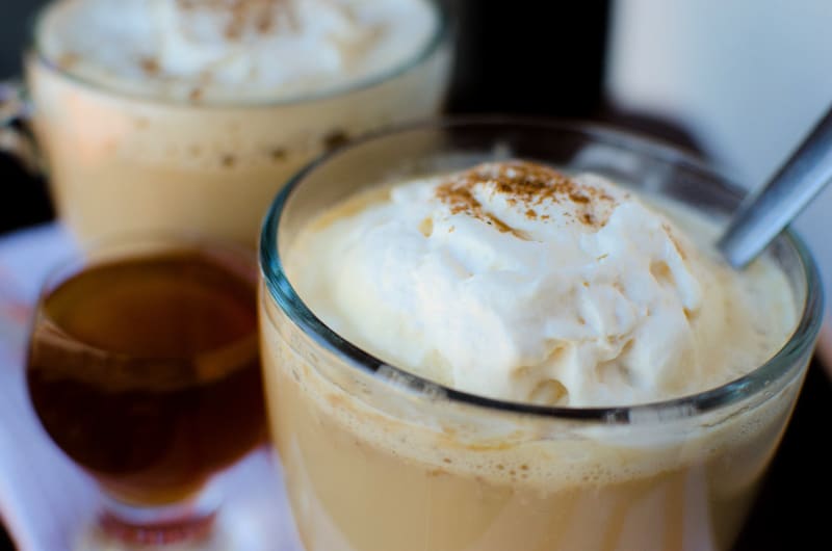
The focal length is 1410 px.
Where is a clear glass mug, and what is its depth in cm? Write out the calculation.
Location: (500, 448)
Opposite edges: (263, 361), (783, 427)
Span in pixels = √((783 − 263)² + (427 − 361)²) = 524 px
Physical span ≈ 8.8 cm
Depth = focal length × physical span / span in pixels = 1410 × 8.8 / 524 = 23.7 cm
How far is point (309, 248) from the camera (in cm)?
27.5
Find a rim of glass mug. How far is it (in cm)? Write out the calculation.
Location: (592, 415)
Opposite edges: (259, 253), (816, 323)
Span in pixels = √((816 − 259)² + (323 − 253)²) = 561 px
Physical span ≈ 9.4 cm
Depth = focal length × physical span / span in pixels = 1410 × 9.4 / 561 = 23.6 cm
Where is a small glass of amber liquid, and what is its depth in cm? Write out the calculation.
Location: (151, 381)
Opposite edges: (145, 240), (154, 546)
Span in pixels = √((154 − 145)² + (546 − 240)²) = 306 px
Physical span ≈ 6.5 cm
Depth = focal length × physical span / span in pixels = 1410 × 6.5 / 306 = 30.0 cm
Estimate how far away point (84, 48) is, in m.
0.346
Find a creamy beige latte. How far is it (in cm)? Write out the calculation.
Location: (522, 344)
Opposite edges: (264, 361), (797, 377)
Span in pixels = √((797 − 264)² + (377 − 361)²) = 533 px
Physical span ≈ 9.0 cm
Depth = focal length × physical span / span in pixels = 1410 × 9.0 / 533 = 23.8 cm
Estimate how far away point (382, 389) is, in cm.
22.6
